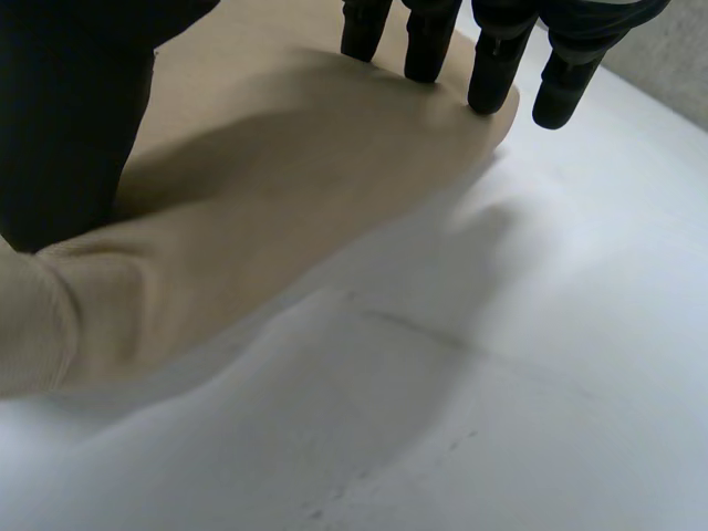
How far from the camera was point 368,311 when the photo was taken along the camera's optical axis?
0.133 metres

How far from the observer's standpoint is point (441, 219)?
0.580 feet

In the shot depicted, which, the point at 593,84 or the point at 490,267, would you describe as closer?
the point at 490,267

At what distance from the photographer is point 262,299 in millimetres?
123

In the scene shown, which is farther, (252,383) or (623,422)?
(623,422)

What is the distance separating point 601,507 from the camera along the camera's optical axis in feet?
0.369

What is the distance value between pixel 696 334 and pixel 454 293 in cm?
11.5

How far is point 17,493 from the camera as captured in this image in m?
0.078

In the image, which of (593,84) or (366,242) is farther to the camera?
(593,84)

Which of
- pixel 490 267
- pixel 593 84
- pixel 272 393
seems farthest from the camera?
pixel 593 84

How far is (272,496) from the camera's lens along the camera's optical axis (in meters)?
0.091

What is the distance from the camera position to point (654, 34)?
0.471 meters

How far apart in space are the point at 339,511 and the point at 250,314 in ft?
0.175

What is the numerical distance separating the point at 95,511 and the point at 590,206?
9.53 inches

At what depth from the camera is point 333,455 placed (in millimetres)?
100

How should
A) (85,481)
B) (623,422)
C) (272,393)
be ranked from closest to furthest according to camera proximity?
(85,481) < (272,393) < (623,422)

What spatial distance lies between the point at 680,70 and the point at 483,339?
1.657 ft

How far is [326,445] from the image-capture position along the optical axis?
101 mm

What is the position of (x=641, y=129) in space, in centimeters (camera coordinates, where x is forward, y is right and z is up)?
(36.9, 24.9, 11.3)

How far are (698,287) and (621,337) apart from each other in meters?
0.083

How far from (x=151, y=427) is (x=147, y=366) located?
0.53 inches

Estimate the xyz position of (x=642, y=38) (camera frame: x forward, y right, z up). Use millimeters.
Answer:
(479, 324, 249)

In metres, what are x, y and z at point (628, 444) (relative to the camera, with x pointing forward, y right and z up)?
(0.130, 0.084, -0.055)
